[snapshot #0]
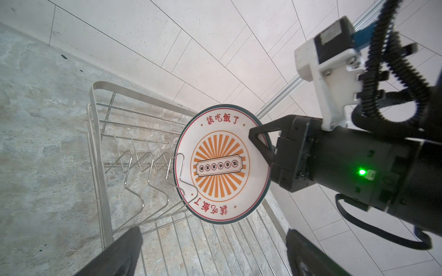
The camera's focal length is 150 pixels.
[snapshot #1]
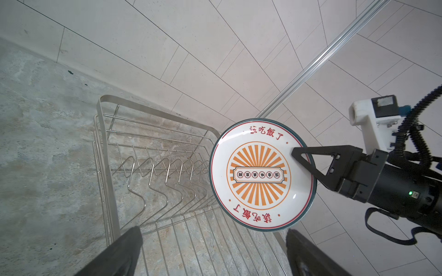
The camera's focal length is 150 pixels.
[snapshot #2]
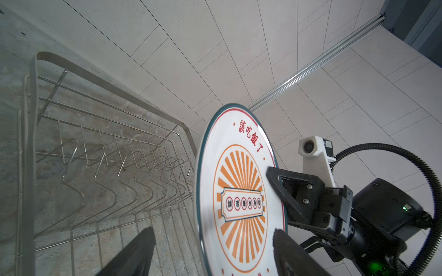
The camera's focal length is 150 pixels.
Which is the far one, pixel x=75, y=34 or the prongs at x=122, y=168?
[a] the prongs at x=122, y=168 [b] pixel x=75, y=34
[b] pixel x=75, y=34
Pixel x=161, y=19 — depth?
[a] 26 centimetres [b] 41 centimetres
[b] 41 centimetres
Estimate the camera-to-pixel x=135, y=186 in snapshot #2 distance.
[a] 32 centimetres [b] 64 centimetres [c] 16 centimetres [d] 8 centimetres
[a] 32 centimetres
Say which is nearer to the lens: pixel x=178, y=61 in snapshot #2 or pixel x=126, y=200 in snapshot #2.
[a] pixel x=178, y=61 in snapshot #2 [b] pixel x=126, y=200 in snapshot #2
[b] pixel x=126, y=200 in snapshot #2
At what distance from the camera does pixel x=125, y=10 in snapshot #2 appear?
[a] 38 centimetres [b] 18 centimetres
[a] 38 centimetres
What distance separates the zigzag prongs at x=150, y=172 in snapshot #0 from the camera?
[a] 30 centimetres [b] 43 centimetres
[a] 30 centimetres
